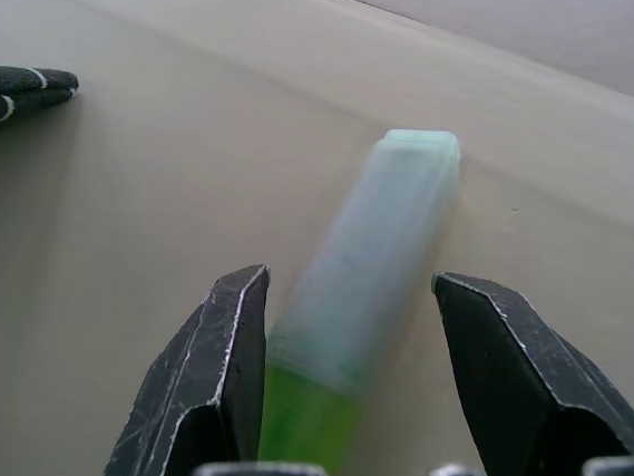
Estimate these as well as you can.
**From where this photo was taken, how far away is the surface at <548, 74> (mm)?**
162 mm

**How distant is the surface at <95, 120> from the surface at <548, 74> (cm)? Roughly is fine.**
17 cm

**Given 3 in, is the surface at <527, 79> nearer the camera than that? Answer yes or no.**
No

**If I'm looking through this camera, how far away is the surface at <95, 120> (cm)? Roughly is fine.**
15 cm

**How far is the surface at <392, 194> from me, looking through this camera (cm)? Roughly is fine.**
11 cm

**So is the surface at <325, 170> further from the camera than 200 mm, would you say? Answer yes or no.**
No

